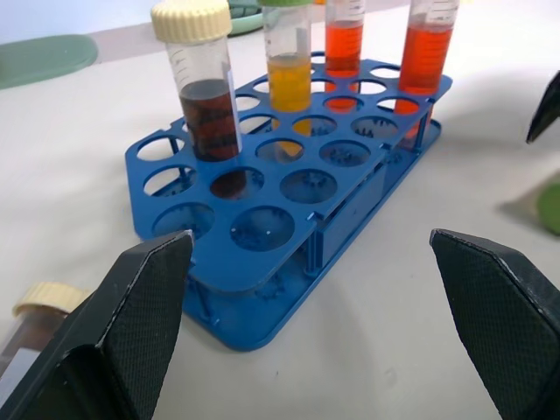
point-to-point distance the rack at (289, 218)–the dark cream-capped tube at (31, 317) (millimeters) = 115
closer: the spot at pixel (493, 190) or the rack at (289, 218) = rack at (289, 218)
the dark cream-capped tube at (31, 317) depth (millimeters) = 141
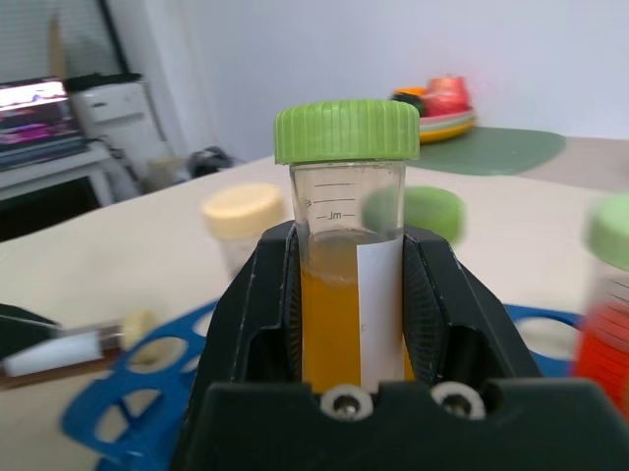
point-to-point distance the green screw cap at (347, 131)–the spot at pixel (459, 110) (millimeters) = 625
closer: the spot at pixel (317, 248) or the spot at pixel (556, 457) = spot at pixel (556, 457)
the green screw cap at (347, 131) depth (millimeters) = 75
